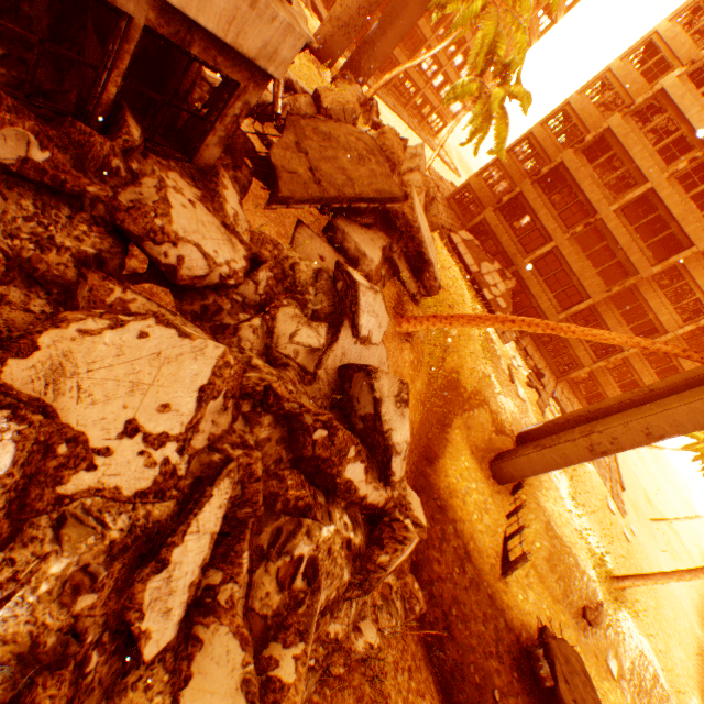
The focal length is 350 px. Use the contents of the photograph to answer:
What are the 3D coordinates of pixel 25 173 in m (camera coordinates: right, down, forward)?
(-3.37, -1.84, 3.63)

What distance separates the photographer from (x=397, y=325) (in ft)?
32.9

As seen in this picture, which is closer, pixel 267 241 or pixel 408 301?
pixel 267 241

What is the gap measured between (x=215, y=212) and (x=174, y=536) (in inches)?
192

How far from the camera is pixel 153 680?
3.06m

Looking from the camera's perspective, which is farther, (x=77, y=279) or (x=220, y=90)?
(x=220, y=90)

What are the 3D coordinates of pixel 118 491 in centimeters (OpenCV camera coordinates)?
(-209, 124, 315)

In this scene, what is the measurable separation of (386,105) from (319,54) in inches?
721

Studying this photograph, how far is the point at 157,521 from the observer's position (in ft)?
10.8

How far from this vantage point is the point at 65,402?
3.15m

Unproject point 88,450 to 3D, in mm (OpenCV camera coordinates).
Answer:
(-2345, 876, 3133)

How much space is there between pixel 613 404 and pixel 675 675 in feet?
52.6

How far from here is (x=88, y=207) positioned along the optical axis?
4.24m

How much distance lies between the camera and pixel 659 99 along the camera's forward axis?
71.9 feet

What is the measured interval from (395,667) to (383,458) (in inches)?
125

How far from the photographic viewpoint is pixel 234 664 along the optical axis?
120 inches

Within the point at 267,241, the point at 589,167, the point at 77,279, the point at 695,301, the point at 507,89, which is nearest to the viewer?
the point at 77,279

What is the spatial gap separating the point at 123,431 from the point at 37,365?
927mm

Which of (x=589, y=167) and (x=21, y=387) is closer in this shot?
(x=21, y=387)

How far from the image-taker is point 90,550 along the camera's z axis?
2.98 meters

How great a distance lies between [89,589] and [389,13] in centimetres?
2661

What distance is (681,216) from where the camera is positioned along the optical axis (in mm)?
21938

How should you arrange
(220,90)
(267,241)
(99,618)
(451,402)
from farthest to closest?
(451,402) > (267,241) > (220,90) > (99,618)
